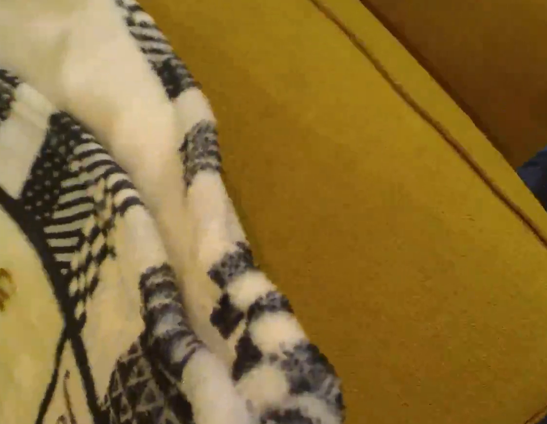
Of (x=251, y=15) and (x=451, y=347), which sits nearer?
(x=451, y=347)

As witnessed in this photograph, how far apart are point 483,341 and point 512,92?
19.6 cm

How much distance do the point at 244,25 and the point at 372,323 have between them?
0.221 meters

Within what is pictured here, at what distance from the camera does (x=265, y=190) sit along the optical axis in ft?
1.056

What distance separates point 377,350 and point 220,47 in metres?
0.230

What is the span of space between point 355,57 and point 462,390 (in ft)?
0.774

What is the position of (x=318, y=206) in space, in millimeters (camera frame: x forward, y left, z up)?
(318, -29, 5)

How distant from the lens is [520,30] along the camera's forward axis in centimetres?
35.6

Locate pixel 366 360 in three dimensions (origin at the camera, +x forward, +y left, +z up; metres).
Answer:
(0.301, -0.062, -0.094)

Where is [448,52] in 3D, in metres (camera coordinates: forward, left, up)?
(0.392, -0.138, 0.129)

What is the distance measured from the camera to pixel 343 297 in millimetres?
307

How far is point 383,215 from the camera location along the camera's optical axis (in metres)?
0.315

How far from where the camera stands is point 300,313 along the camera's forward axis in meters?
0.308

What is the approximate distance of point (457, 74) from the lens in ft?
1.292

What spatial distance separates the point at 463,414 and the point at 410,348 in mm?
62

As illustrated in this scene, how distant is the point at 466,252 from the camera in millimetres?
311

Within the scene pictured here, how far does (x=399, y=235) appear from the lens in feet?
1.025

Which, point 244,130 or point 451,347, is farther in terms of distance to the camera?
point 244,130

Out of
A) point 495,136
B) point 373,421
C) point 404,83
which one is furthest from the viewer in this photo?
point 495,136

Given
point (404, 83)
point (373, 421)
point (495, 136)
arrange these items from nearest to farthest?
1. point (373, 421)
2. point (404, 83)
3. point (495, 136)

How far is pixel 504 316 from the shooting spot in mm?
305

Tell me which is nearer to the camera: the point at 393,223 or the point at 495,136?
the point at 393,223

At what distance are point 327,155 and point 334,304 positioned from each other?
98 mm
